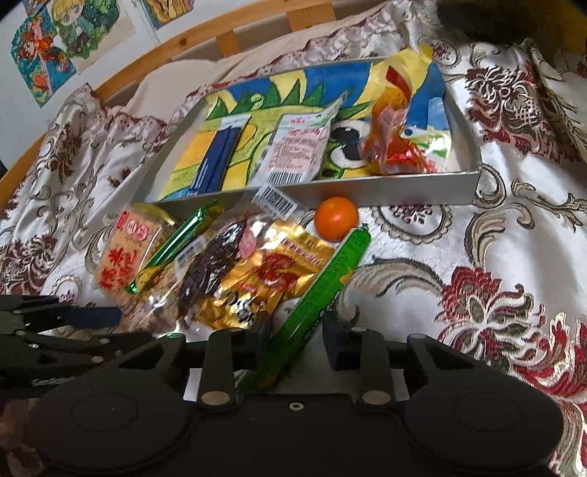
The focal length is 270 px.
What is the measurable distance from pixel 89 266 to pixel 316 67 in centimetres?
41.6

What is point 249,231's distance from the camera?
20.5 cm

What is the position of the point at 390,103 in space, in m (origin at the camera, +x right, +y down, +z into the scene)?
(0.064, -0.102, 0.159)

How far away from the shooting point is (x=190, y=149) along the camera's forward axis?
36.2 centimetres

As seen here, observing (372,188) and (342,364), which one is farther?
(372,188)

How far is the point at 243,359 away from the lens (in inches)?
3.67

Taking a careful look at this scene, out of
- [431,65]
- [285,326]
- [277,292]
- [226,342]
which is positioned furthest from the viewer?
[431,65]

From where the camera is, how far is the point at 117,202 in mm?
336

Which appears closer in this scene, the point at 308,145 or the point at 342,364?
the point at 342,364

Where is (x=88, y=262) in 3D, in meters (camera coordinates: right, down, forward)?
(-0.271, 0.011, 0.281)

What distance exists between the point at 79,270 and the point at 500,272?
42.6cm

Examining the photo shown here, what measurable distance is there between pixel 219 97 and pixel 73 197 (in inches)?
14.69

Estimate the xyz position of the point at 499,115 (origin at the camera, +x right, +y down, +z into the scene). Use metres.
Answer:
(0.222, -0.152, 0.211)

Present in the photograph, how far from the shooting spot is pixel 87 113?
0.49m

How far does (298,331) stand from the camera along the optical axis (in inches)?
6.23

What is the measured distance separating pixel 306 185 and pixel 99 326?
8.31 inches

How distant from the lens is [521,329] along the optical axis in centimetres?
11.0

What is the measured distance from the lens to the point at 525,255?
0.428 feet

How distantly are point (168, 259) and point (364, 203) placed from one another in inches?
6.55

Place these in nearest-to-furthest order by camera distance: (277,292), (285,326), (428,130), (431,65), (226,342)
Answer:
(226,342) < (285,326) < (277,292) < (428,130) < (431,65)

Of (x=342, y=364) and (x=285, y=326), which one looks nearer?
(x=342, y=364)

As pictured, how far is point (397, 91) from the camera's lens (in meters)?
0.15

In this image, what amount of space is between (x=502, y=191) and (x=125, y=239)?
359 millimetres
